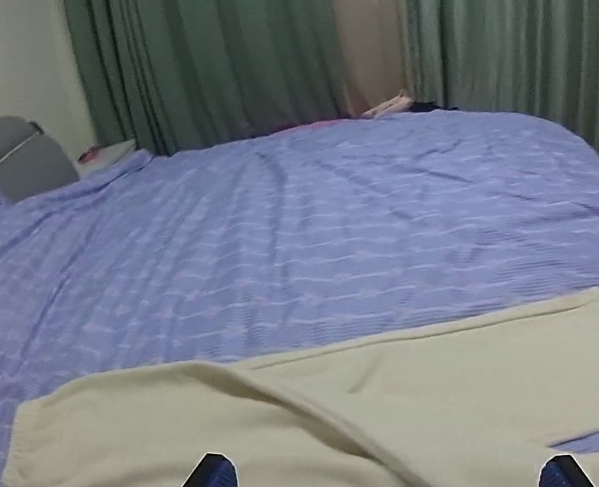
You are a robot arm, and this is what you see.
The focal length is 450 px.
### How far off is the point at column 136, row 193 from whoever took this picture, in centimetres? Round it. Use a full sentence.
The camera is separated from the point at column 136, row 193 by 132 cm.

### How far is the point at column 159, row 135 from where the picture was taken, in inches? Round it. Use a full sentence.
The camera is separated from the point at column 159, row 135 by 92 in.

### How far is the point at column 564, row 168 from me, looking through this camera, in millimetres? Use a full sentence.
The distance from the camera to the point at column 564, row 168 is 1027 mm.

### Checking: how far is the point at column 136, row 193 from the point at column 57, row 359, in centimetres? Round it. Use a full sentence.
Between the point at column 136, row 193 and the point at column 57, row 359, the distance is 71 cm.

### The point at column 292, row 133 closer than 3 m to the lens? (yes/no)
Yes

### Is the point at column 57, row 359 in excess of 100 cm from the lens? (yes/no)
No

